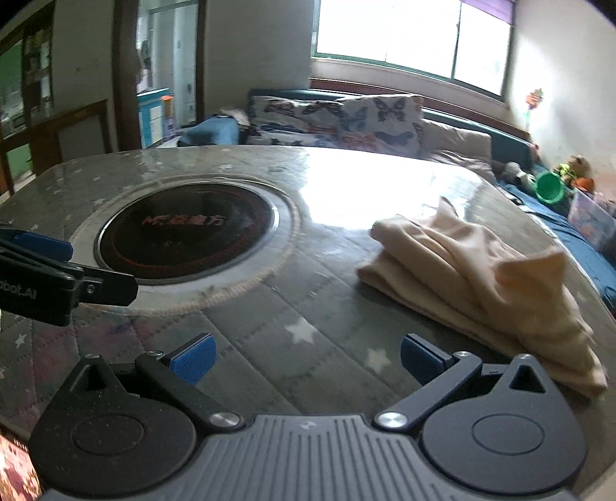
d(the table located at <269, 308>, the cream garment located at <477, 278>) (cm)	17.7
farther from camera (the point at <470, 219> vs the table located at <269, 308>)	point at <470, 219>
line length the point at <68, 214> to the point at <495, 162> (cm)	249.2
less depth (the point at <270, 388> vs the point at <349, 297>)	point at <270, 388>
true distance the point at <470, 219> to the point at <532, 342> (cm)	26.8
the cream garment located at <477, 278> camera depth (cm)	21.1
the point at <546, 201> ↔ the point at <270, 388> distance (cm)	220.7
